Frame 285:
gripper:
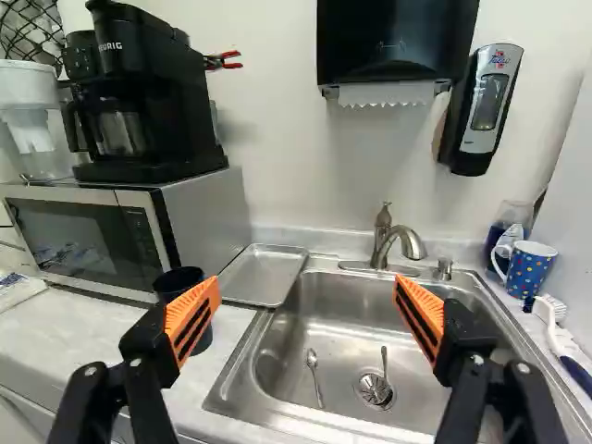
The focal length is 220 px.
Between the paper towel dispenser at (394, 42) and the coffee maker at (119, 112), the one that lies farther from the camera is the coffee maker.
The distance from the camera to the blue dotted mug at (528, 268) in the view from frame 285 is 56.8 cm.
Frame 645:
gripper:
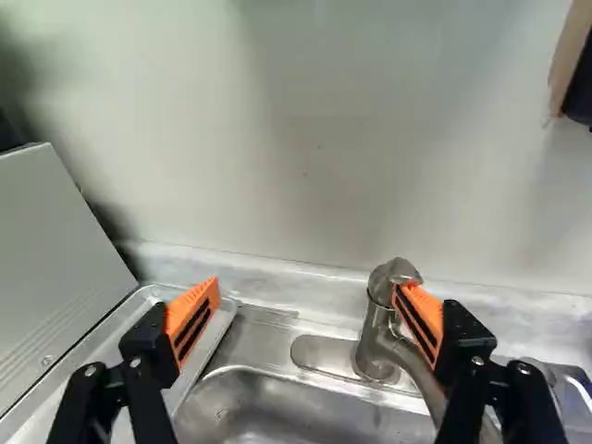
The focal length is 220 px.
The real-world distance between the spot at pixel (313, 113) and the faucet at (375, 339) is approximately 28.9 cm.
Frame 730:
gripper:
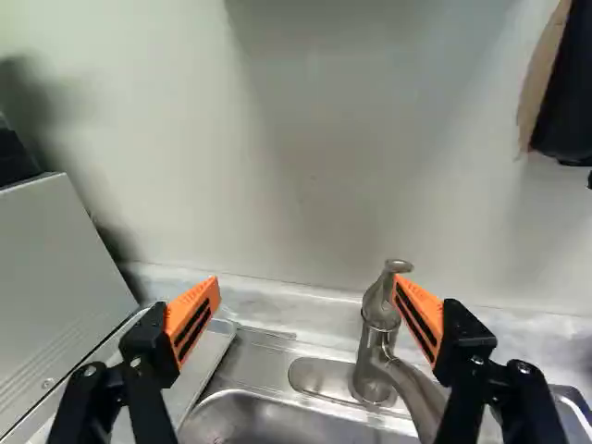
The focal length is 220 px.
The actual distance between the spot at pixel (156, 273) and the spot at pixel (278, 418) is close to 37.3 cm.
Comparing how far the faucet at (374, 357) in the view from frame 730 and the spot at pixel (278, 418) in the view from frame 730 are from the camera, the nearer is the faucet at (374, 357) in the view from frame 730.
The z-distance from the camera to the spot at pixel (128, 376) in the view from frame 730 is 9.8 cm.
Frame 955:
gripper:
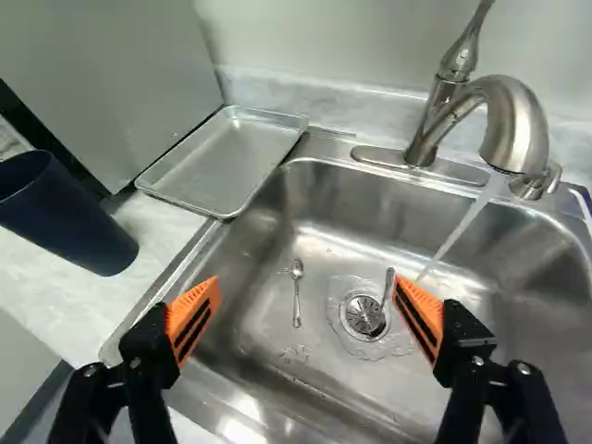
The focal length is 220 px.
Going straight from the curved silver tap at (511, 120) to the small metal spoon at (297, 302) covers 46.6 cm.
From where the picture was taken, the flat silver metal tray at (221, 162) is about 48.2 cm away.
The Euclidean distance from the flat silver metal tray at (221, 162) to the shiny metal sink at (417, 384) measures 59.9 cm.
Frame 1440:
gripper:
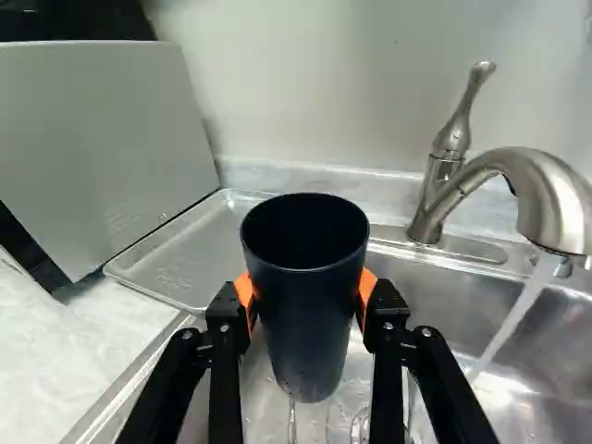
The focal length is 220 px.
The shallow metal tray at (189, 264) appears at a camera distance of 39.4 cm.
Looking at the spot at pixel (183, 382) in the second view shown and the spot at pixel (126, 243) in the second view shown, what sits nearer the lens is the spot at pixel (183, 382) in the second view shown.
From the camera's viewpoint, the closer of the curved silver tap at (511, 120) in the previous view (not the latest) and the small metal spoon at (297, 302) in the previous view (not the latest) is the curved silver tap.
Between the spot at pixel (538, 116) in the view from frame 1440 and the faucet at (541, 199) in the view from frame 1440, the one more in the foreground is the faucet at (541, 199) in the view from frame 1440.
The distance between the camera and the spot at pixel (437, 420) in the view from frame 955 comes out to 38.5 cm.
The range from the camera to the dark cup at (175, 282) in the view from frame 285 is 46.1 cm.
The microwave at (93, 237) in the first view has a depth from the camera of 51.4 cm.
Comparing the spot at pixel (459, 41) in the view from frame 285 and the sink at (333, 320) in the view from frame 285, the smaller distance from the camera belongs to the spot at pixel (459, 41) in the view from frame 285.
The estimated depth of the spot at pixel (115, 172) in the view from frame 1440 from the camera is 34.9 cm.
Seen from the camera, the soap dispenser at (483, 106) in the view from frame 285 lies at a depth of 53.7 cm.
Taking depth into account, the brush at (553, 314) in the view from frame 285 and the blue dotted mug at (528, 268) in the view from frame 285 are 11.6 cm apart.
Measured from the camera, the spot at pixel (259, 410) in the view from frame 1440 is 29.8 cm away.
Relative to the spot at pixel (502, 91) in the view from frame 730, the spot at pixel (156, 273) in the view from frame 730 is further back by 25.2 cm.
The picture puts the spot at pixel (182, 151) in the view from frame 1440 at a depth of 45.7 cm.
